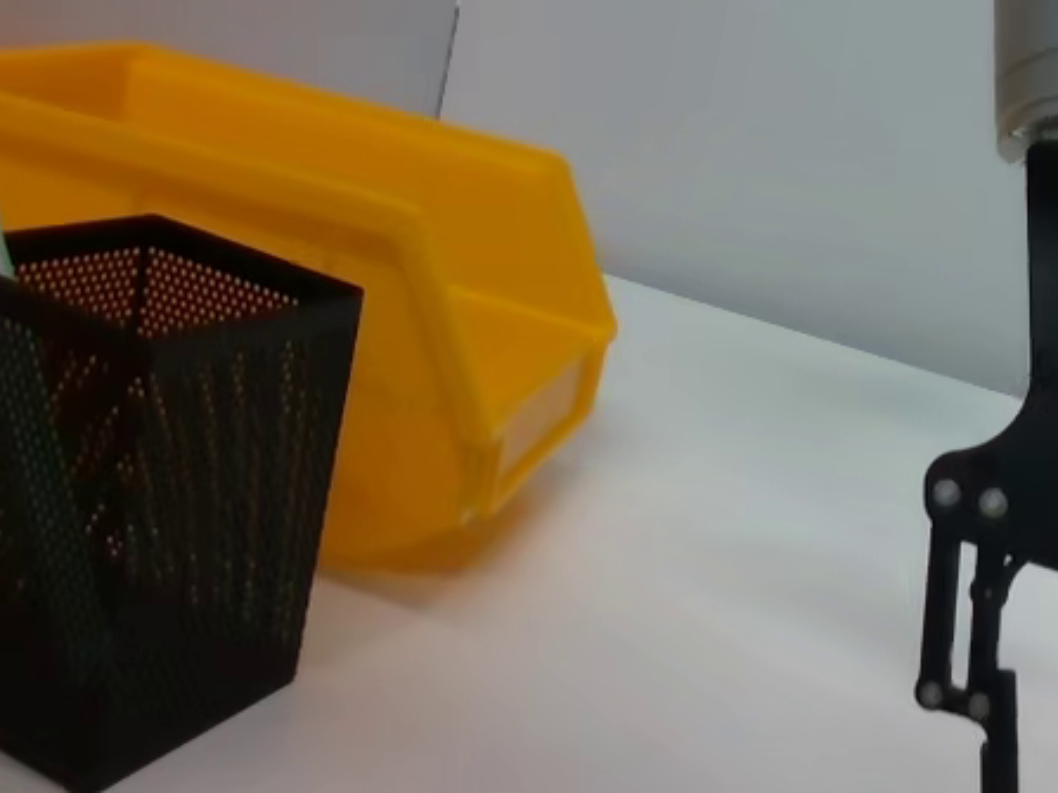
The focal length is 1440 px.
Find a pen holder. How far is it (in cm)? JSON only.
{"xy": [169, 365], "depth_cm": 31.0}
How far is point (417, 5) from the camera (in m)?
0.855
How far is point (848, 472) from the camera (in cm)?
63.9
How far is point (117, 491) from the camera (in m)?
0.313
